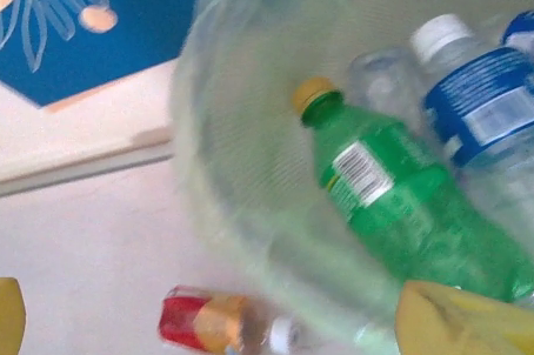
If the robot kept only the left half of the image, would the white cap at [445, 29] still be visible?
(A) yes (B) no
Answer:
B
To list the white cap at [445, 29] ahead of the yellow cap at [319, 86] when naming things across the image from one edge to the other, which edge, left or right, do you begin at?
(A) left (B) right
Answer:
B
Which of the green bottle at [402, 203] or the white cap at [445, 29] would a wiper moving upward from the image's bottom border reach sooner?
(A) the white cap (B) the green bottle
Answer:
B
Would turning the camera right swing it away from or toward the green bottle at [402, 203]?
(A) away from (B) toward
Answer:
B
